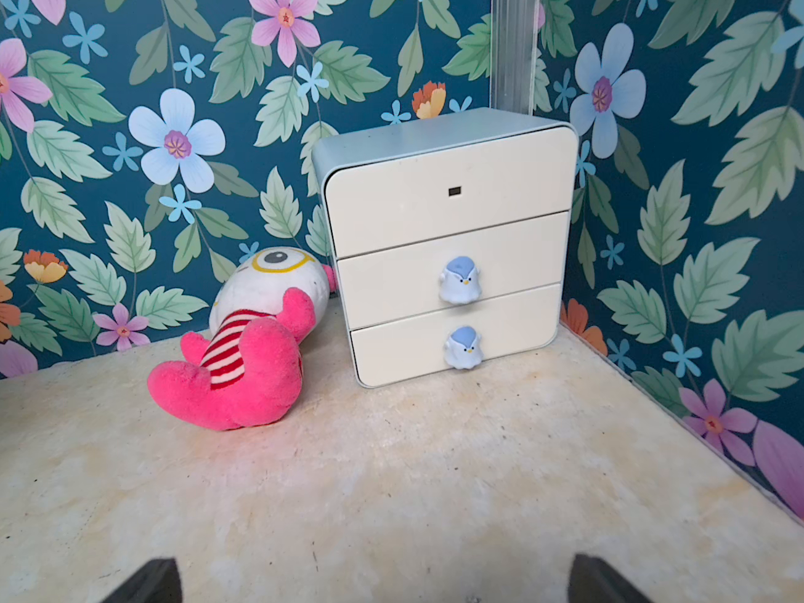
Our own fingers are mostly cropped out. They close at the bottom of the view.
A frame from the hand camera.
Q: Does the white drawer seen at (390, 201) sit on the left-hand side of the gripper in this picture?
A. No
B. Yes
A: A. No
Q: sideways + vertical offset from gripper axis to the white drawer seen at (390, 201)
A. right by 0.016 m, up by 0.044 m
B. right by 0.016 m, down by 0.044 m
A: A. right by 0.016 m, up by 0.044 m
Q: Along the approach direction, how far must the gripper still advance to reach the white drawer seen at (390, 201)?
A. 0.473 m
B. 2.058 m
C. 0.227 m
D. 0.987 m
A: C. 0.227 m
